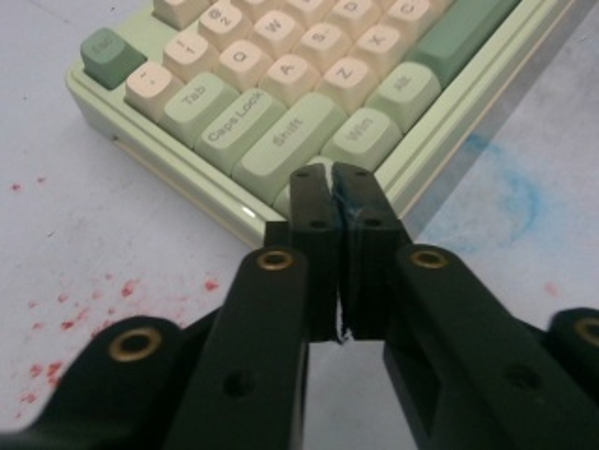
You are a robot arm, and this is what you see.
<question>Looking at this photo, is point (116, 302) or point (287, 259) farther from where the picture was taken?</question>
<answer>point (116, 302)</answer>
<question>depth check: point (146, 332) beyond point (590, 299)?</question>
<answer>nope</answer>
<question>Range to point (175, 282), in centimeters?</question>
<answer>14.9</answer>
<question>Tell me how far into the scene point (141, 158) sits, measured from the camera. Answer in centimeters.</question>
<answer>17.0</answer>
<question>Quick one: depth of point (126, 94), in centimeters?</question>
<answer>15.2</answer>
